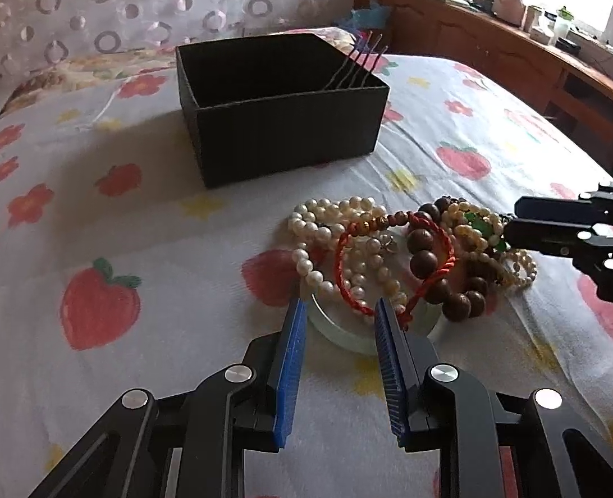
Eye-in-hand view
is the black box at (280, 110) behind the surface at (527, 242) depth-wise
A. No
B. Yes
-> B
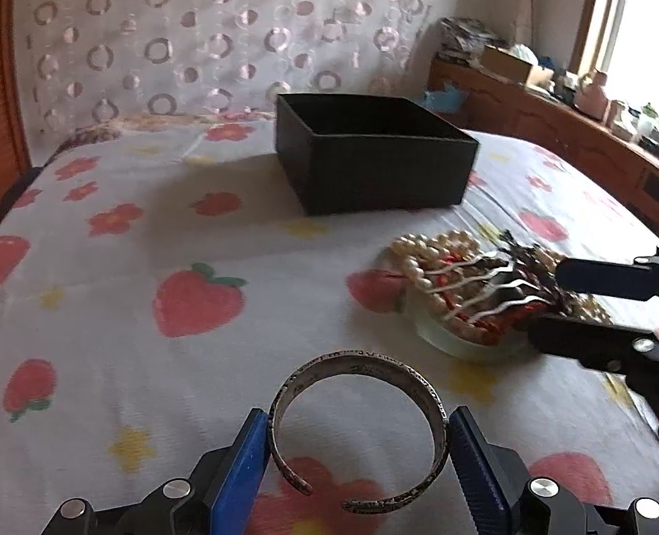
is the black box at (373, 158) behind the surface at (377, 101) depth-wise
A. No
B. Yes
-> A
